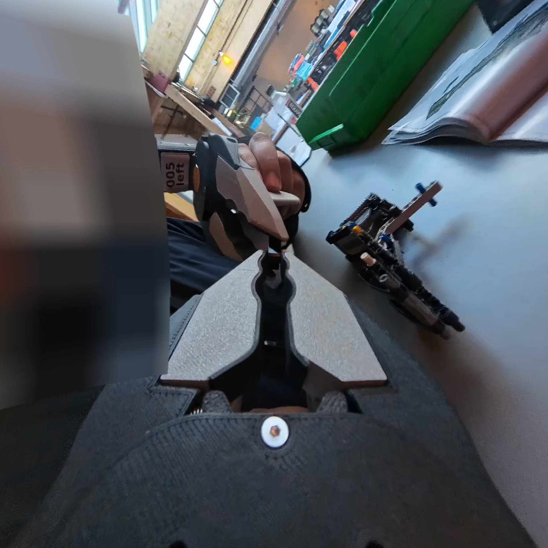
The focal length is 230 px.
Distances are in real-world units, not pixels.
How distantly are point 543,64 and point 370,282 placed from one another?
0.705 ft

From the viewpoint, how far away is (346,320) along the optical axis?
84 millimetres

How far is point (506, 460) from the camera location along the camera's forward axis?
0.333 feet

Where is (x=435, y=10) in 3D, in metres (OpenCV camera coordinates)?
(0.252, -0.411, 0.359)

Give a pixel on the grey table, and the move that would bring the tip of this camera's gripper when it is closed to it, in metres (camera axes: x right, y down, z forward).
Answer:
[474, 237], offset (0.146, -0.013, 0.014)

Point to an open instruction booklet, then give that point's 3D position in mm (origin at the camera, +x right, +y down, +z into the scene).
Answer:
[489,98], at (175, -143, 186)

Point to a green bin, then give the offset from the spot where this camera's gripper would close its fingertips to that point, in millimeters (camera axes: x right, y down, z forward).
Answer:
(370, 89), offset (167, -304, 243)

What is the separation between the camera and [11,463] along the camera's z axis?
0.186 meters

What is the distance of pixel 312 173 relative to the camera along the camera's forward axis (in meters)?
0.597

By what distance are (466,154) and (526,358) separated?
192 mm

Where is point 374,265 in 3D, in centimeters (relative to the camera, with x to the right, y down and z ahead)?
(6.0, -0.5, 13.8)

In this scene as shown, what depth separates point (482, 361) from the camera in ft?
0.413

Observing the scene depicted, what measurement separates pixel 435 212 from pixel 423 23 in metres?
0.388

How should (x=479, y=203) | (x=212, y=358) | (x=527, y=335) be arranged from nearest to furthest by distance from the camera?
(x=212, y=358) → (x=527, y=335) → (x=479, y=203)

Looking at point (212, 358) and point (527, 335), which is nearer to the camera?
point (212, 358)

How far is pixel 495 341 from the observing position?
126mm

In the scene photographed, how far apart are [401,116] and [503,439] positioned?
1.414 ft

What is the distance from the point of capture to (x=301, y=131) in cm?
60.2

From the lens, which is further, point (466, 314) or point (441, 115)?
point (441, 115)

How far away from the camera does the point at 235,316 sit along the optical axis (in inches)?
3.35
